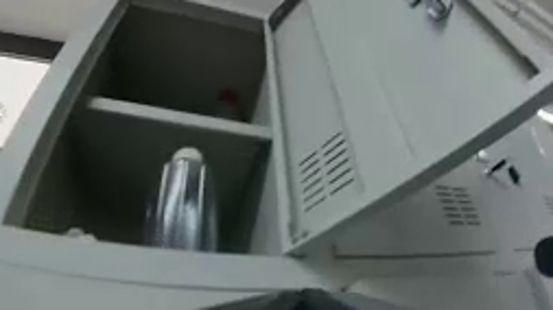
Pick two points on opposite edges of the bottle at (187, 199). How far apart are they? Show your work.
Actual size ≈ 6.7 cm
Opposite edges: (156, 199), (215, 199)
Apparent size = 215 - 156 = 59 px
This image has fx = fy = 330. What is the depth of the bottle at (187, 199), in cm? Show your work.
Distance from the camera = focal length × actual size / apparent size = 330 × 6.7 / 59 = 37.5 cm
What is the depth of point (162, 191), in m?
0.36
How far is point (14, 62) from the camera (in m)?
1.19
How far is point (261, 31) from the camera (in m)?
0.57
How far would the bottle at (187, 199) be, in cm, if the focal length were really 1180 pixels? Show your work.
Distance from the camera = focal length × actual size / apparent size = 1180 × 6.7 / 59 = 134.0 cm
